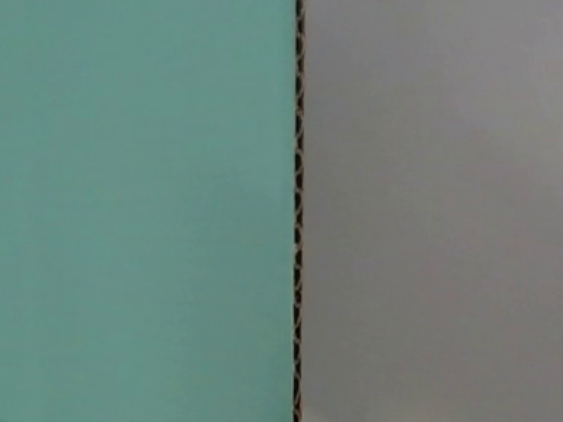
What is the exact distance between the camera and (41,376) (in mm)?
181

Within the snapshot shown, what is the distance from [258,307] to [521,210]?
0.275ft

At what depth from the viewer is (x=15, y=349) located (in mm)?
186

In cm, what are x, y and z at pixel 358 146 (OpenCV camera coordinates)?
(2.5, -2.0, 18.4)

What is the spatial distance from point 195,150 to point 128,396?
0.080 metres

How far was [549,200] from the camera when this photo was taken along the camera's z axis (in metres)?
0.169

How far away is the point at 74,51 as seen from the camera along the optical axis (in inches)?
8.21

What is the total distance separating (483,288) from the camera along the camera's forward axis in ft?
0.541

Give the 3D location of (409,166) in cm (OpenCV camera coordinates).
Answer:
(4.0, -1.4, 17.9)

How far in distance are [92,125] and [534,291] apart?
5.99 inches

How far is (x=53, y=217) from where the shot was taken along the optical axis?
0.194m

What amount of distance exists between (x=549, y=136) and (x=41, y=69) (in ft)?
0.576

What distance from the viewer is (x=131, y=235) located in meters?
0.184

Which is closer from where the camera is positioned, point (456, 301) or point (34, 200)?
point (456, 301)

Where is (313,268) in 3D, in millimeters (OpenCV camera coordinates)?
(10, 18, 175)

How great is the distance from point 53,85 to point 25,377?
4.05 inches

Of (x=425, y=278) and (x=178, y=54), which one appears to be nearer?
(x=425, y=278)

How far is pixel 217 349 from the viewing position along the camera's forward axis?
0.166 m

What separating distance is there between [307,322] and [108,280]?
2.60 inches

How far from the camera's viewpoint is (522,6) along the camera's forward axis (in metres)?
0.188
